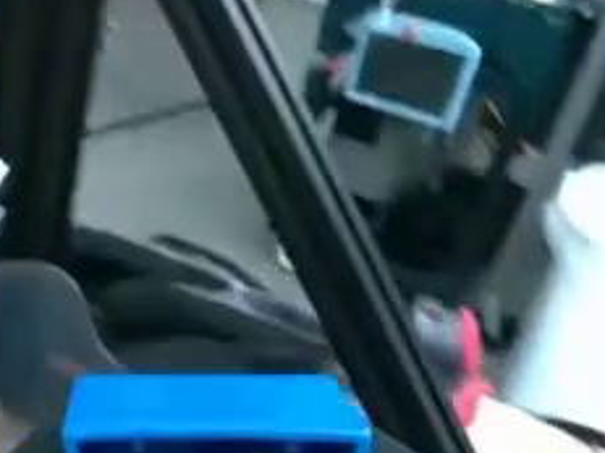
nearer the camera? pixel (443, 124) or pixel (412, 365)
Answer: pixel (412, 365)
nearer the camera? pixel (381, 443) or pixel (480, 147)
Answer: pixel (381, 443)
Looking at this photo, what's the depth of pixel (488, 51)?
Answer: around 7.5 feet
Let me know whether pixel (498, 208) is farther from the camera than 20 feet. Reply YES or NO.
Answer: NO
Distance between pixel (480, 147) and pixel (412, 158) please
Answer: around 0.6 feet
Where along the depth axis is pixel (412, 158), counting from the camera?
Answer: around 8.3 feet
